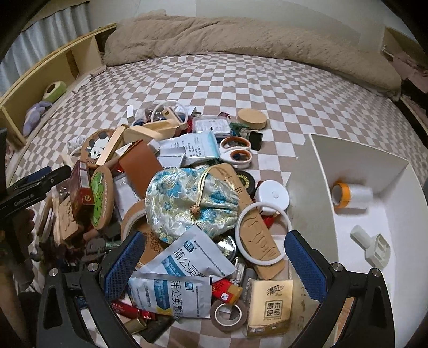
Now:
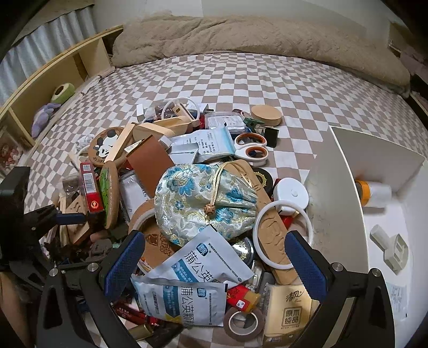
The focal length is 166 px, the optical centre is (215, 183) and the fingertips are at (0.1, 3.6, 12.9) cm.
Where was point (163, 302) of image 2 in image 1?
[155, 295]
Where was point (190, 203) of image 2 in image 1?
[178, 205]
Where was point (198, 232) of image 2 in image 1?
[185, 231]
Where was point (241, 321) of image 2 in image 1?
[227, 313]
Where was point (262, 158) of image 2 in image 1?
[246, 161]
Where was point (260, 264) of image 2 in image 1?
[243, 260]
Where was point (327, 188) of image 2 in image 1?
[305, 191]
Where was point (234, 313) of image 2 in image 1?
[220, 305]
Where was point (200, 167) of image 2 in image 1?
[187, 171]
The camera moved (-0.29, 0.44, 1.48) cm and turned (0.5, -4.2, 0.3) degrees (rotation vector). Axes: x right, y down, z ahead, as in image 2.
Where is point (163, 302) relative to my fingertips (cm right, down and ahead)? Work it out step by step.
Match in image 1: (155, 295)
Lens distortion: too large to triangulate
Depth ≈ 11.6 cm
Right of the camera ≈ -4.7 cm
Down from the camera ≈ 10.8 cm
From the fingertips = (right, down, depth) − fingertips = (-4.7, 10.8, 11.6) − (0.1, 3.6, 12.9) = (-4.8, 7.2, -1.3) cm
Between the fingers? no
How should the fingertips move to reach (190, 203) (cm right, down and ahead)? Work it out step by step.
Match in image 1: (178, 205)
Lens distortion: small
With the camera's turn undone = (178, 205) rotated by (-0.5, 4.2, -0.3) degrees = (191, 206)
Parallax in y = 206 − 203 = 3 px, too small to triangulate
Depth ≈ 14.9 cm
Right of the camera = (x − centre x) × depth / focal length = (190 − 215) × 14.9 / 166 = -2.2 cm
Down from the camera = (y − centre y) × depth / focal length = (203 − 183) × 14.9 / 166 = 1.8 cm
From the fingertips = (right, down, depth) − fingertips = (-2.2, 1.8, 14.9) − (0.1, 3.6, 12.9) = (-2.3, -1.8, 2.0) cm
Between the fingers? no
